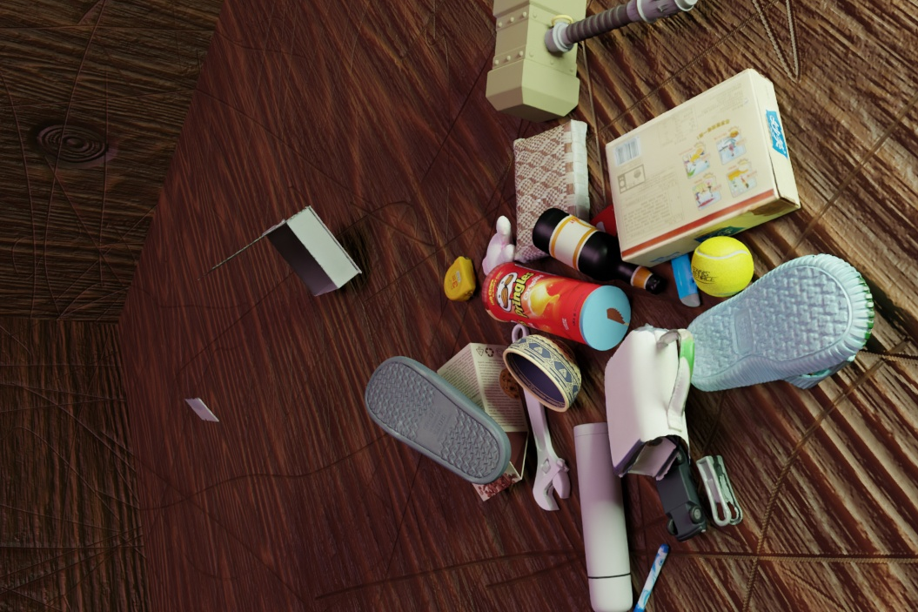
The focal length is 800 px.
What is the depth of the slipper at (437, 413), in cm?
112.7
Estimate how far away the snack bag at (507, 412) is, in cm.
116.5
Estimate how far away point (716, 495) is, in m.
0.852
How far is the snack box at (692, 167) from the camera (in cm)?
90.0
